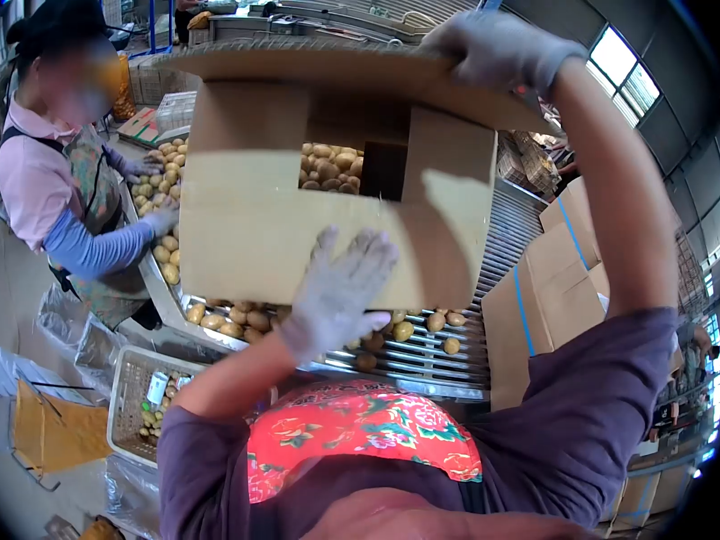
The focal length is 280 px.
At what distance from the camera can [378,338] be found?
0.672 metres

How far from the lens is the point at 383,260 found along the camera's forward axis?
33.8cm

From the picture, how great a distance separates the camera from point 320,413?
0.268 meters

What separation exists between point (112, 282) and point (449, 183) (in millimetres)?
825

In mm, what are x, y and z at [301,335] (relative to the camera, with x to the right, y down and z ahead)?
(-65, 74, 300)

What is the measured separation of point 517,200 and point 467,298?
3.557ft

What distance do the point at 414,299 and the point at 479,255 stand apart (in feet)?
0.390

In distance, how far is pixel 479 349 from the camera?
75.1 centimetres

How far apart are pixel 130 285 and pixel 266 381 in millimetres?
669

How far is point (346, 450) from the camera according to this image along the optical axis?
0.171m

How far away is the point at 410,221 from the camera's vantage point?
36.1cm

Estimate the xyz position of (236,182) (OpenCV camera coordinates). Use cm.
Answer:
(-14.0, -10.1, 28.2)

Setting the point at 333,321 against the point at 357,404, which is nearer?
the point at 357,404

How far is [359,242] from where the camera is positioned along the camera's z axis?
322 millimetres

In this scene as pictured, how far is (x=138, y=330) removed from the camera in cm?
106.7

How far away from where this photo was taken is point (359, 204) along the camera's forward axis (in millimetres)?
335

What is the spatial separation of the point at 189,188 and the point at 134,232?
39.4 centimetres

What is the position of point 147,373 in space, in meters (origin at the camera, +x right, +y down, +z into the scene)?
(-0.788, 0.400, 0.756)

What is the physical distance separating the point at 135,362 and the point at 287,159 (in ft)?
2.865
